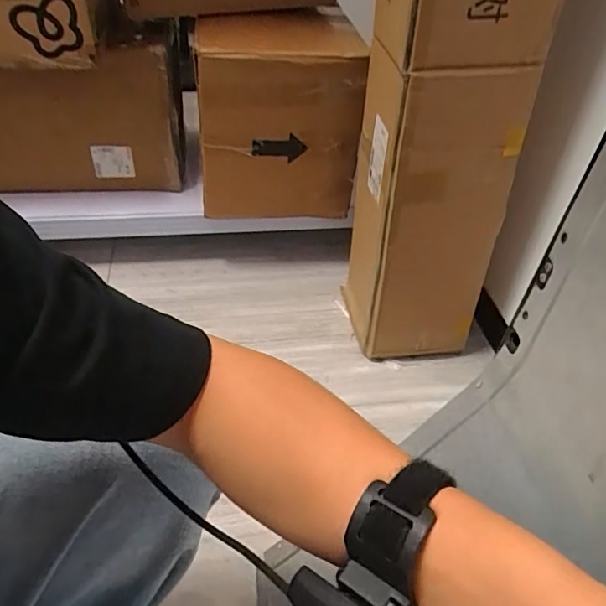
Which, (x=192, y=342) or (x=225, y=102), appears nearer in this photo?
(x=192, y=342)

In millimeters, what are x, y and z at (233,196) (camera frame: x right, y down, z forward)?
(-143, -219, 1047)

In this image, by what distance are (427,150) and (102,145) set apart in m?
0.67

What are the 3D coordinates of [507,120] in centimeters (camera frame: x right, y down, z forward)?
(28.1, -25.2, 69.3)

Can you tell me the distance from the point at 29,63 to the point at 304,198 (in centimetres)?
52.9

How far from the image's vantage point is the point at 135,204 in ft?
3.58

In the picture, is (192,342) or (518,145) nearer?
(192,342)

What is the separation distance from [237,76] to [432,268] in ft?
1.52

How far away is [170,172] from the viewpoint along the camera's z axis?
42.65 inches

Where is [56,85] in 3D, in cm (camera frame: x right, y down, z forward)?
(-46.9, -41.3, 95.9)

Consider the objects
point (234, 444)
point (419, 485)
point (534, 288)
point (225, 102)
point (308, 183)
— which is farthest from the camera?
point (308, 183)

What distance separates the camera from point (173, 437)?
322mm

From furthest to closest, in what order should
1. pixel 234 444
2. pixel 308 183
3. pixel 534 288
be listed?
1. pixel 308 183
2. pixel 534 288
3. pixel 234 444

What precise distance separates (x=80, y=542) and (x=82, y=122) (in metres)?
0.85

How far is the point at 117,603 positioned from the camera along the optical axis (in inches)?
17.00

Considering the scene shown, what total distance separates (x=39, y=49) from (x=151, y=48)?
193 mm

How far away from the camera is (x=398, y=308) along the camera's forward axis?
90.6 centimetres

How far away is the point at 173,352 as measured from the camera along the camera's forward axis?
0.31 meters

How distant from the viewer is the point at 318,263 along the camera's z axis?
1.18m

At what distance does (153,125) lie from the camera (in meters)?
1.00

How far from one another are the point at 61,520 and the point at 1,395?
0.570 ft

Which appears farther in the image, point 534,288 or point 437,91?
point 437,91

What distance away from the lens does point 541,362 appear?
0.38 m
